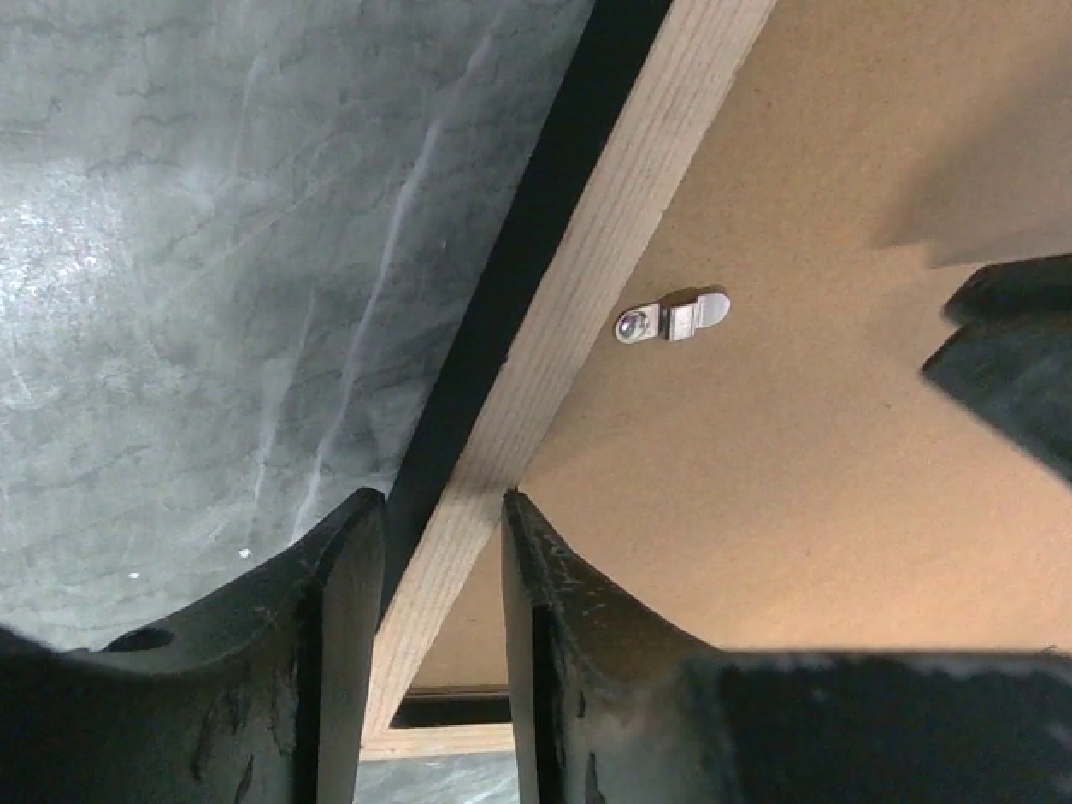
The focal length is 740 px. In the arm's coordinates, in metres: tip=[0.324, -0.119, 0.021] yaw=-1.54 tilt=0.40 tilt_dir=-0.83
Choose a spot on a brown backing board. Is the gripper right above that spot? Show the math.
Brown backing board: pixel (953, 135)
Where the gripper would land: (439, 501)
Error right in the picture ≈ 0.098 m
Error up in the picture ≈ 0.066 m
Picture right, in the arm's axes = (cos(yaw), sin(yaw)) = (cos(-1.54), sin(-1.54)) = (0.031, -1.000)
Picture up, in the arm's axes = (-sin(yaw), cos(yaw)) = (1.000, 0.031)
Move = error right × picture right + error up × picture up = 0.098 × (0.031, -1.000) + 0.066 × (1.000, 0.031) = (0.069, -0.096) m
Goal = tip + move = (0.324, -0.119) + (0.069, -0.096) = (0.393, -0.215) m
Length of the move = √(0.069² + (-0.096)²) = 0.118 m
Lined up (within 0.02 m)? 0.118 ≥ 0.02, so no
